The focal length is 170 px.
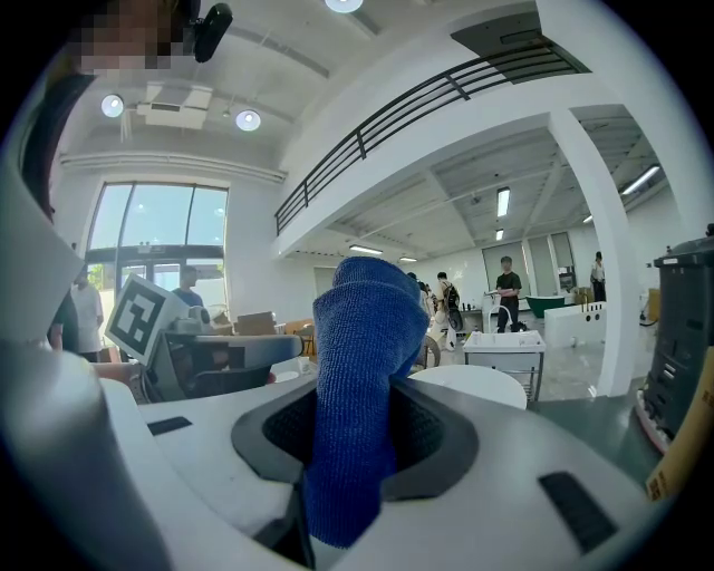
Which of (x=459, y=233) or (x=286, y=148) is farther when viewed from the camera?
(x=459, y=233)

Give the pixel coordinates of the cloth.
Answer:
(363, 378)

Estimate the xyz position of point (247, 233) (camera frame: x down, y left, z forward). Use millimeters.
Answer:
(-1435, 2734, 3616)

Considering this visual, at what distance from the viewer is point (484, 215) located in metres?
3.298

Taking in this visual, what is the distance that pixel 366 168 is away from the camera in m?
1.828

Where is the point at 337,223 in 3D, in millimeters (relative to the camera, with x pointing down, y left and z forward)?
(-1328, 390, 3141)

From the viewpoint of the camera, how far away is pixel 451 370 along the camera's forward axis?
0.710 m

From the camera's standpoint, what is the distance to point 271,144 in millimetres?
3517

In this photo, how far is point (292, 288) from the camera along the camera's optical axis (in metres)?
4.394

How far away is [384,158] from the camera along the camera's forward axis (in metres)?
1.642

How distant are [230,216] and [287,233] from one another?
169.5cm

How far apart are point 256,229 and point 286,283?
163.0 centimetres

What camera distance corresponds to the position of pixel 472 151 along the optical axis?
1.436 metres

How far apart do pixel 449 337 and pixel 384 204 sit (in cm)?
284.6

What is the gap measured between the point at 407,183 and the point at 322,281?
148.60 inches

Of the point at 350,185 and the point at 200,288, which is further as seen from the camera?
the point at 200,288

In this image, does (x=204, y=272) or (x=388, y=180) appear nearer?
(x=388, y=180)

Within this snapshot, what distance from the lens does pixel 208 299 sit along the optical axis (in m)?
3.040
